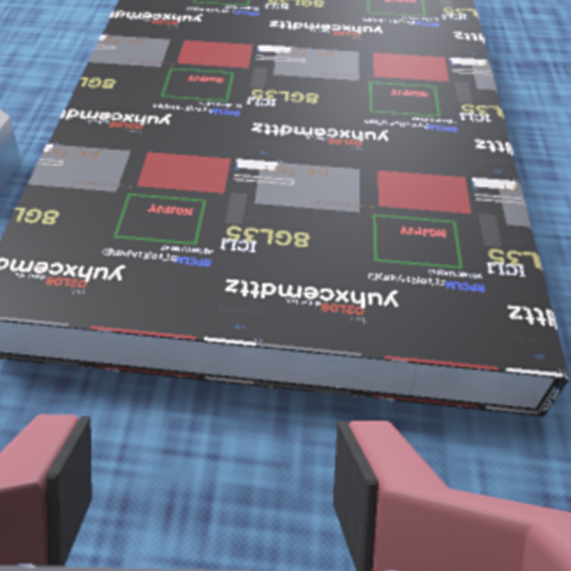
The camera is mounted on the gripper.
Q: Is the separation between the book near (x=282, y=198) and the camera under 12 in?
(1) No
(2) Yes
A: (2)
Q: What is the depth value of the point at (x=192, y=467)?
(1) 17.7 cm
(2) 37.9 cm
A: (1)
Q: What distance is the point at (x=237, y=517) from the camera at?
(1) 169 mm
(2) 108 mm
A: (1)
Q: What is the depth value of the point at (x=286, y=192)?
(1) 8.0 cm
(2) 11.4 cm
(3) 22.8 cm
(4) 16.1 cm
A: (3)
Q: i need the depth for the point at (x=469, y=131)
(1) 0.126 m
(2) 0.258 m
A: (2)
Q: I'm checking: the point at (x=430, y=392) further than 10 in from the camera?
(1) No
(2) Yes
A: (1)
